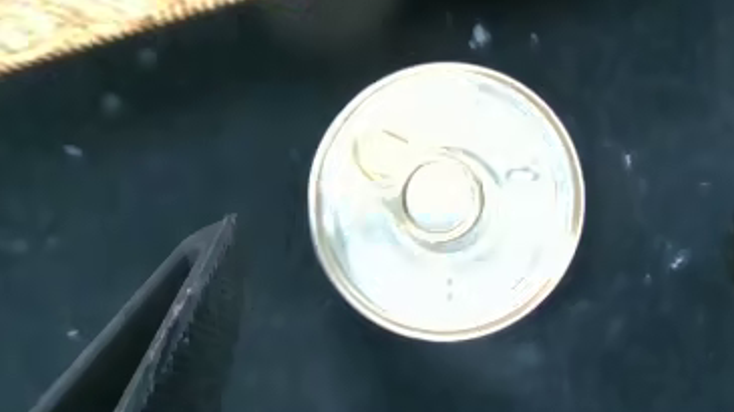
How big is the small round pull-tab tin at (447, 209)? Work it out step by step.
Actual size ≈ 6.5 cm
Endpoints: (447, 63), (447, 340)
Apparent size = 340 - 63 = 277 px
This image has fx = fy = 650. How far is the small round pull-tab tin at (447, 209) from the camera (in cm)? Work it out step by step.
Depth = focal length * actual size / apparent size = 650 * 6.5 / 277 = 15.3 cm
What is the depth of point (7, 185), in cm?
17.5
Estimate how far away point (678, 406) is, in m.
0.207
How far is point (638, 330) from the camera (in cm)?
20.2
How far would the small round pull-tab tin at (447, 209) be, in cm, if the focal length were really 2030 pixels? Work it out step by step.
Depth = focal length * actual size / apparent size = 2030 * 6.5 / 277 = 47.6 cm
